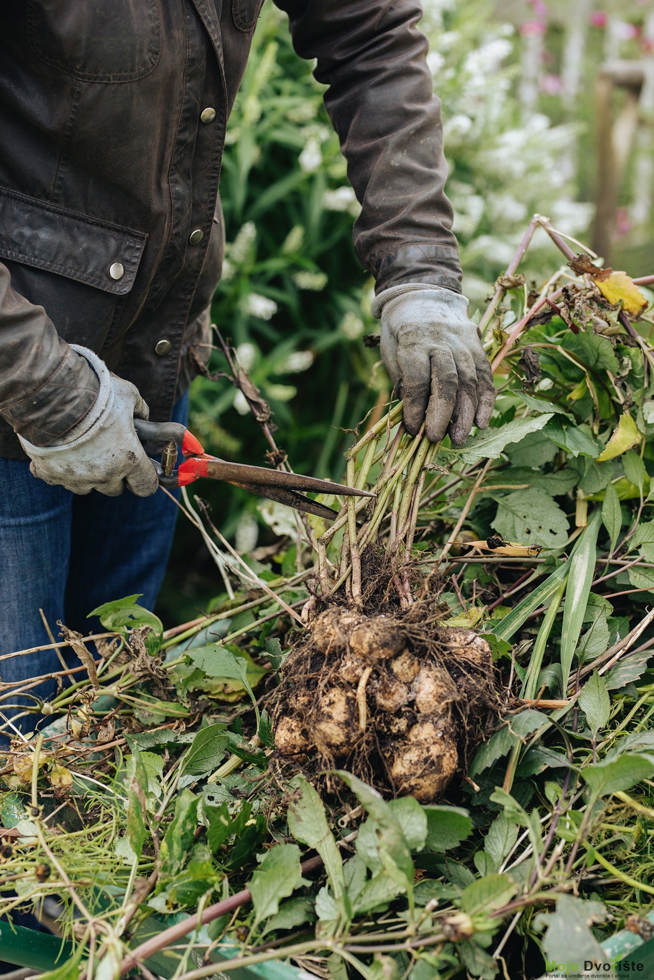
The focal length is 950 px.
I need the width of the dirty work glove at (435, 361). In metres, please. 0.109
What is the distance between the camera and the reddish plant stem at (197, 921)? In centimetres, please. 76.1
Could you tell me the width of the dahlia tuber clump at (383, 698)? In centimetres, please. 19.4
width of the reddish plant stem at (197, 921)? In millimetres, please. 9
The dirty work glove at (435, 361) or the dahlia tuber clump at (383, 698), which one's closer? dahlia tuber clump
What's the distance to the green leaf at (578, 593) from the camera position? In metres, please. 0.972
